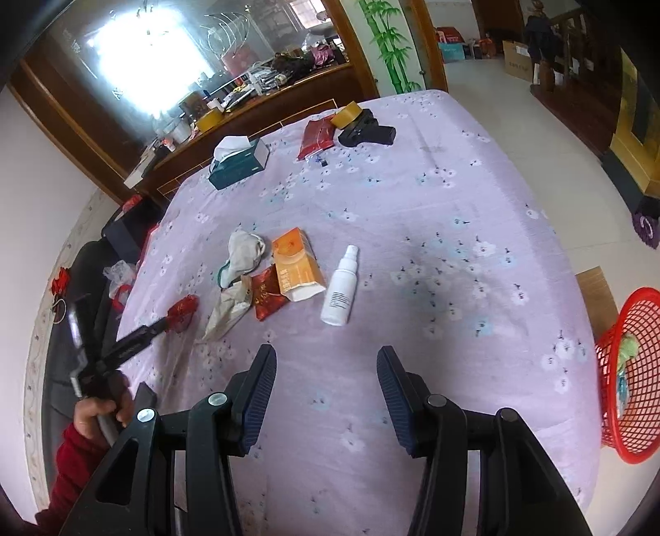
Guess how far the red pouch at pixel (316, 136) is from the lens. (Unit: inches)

Roughly 19.4 inches from the viewpoint.

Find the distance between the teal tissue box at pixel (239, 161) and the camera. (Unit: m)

0.517 metres, roughly.

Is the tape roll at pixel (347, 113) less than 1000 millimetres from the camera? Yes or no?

yes

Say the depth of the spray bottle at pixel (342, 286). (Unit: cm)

It's 28.1 centimetres away.

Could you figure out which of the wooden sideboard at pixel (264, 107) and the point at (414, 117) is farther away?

The wooden sideboard at pixel (264, 107) is farther.

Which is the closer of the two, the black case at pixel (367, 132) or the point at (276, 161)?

That would be the black case at pixel (367, 132).

